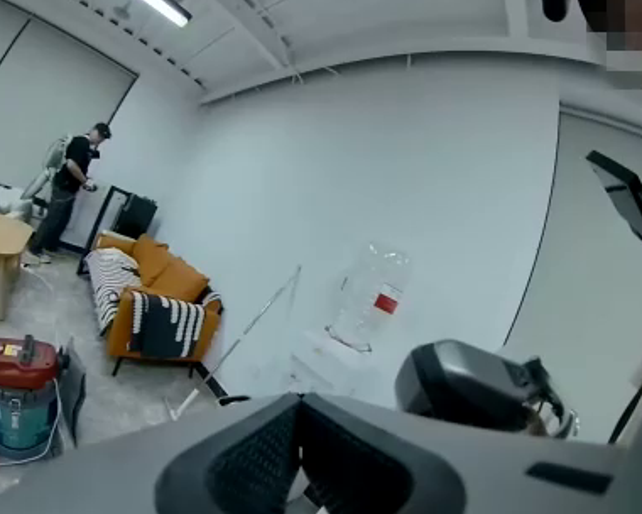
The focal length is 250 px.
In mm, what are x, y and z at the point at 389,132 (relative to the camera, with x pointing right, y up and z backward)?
(428, 766, -1501)

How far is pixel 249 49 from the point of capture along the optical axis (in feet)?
7.235

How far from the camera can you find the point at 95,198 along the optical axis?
2.586 m

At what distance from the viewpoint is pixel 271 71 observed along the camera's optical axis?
7.403 feet

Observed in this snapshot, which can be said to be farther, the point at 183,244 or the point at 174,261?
the point at 183,244

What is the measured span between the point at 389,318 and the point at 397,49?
1.776 m

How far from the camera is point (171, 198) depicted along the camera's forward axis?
2970 millimetres

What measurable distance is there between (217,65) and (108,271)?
8.829 ft

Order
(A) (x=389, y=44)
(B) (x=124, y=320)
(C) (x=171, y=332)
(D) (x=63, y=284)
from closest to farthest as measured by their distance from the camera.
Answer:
(B) (x=124, y=320), (C) (x=171, y=332), (A) (x=389, y=44), (D) (x=63, y=284)

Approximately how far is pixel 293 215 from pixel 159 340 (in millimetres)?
1164

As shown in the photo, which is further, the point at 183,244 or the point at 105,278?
the point at 183,244

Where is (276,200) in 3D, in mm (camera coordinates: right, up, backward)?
(-322, 418, -1837)

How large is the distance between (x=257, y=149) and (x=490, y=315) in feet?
7.024

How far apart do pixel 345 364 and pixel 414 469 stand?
913 mm

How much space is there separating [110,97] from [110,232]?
6.676 ft

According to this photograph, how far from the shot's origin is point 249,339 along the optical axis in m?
1.567

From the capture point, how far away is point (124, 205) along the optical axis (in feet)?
7.992

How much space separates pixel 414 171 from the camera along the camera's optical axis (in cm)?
134.0

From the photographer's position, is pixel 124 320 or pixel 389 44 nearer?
pixel 124 320

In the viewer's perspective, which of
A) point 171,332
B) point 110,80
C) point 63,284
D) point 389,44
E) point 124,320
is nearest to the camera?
point 124,320

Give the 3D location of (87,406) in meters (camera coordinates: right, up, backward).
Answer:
(-1.149, -0.737, -0.849)

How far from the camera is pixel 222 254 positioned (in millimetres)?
1984

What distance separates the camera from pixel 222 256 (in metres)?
1.976
